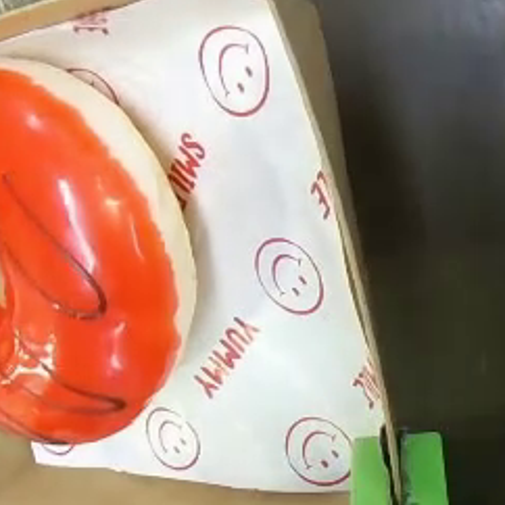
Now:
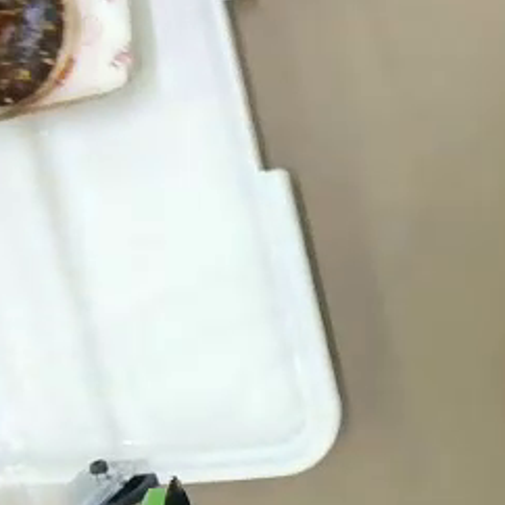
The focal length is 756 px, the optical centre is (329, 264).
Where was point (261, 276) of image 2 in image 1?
out of view
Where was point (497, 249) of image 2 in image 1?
out of view
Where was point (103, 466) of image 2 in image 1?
out of view
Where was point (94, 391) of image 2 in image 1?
out of view
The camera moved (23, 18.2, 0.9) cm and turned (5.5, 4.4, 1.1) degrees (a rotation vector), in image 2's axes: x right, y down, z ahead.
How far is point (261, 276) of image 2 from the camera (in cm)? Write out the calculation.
Same point in image 1: out of view, so can't triangulate
Depth by eye ≈ 44.0 cm
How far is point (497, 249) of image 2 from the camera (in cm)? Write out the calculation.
Same point in image 1: out of view, so can't triangulate
Depth by eye ≈ 42.4 cm
